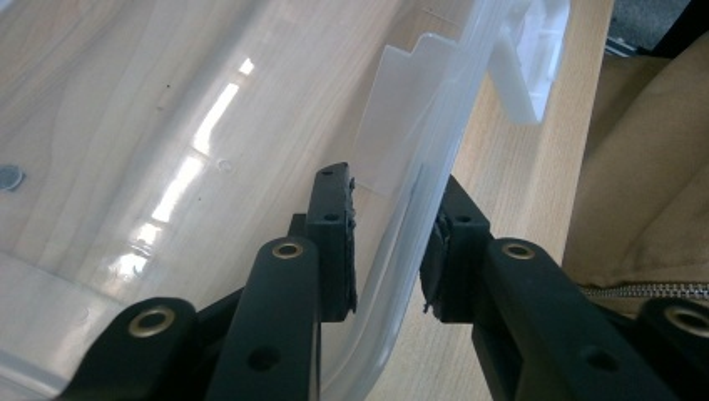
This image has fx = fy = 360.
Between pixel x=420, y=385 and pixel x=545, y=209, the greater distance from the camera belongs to pixel x=545, y=209.
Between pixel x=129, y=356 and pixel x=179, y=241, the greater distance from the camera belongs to pixel x=179, y=241.
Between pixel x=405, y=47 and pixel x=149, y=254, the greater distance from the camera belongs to pixel x=405, y=47.
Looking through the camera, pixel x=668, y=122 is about 0.22 meters away.
